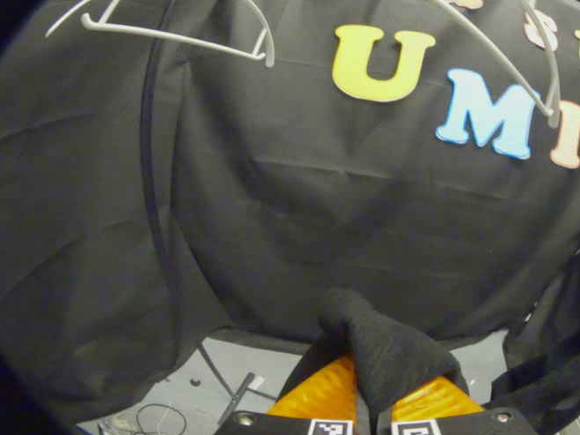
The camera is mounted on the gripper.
How far is the black garment seen at <373, 342> from me, looking through this camera in mm? Number only. Answer: 99
